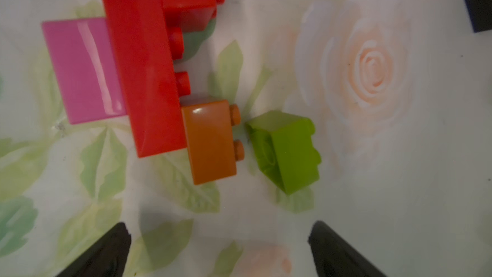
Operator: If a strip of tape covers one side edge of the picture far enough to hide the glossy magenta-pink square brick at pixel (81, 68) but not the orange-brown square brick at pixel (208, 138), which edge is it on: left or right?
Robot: Left.
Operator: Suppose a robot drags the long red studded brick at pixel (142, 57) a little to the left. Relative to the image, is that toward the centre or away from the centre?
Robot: Away from the centre.
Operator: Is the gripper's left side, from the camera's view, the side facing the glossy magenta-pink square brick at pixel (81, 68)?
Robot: Yes.
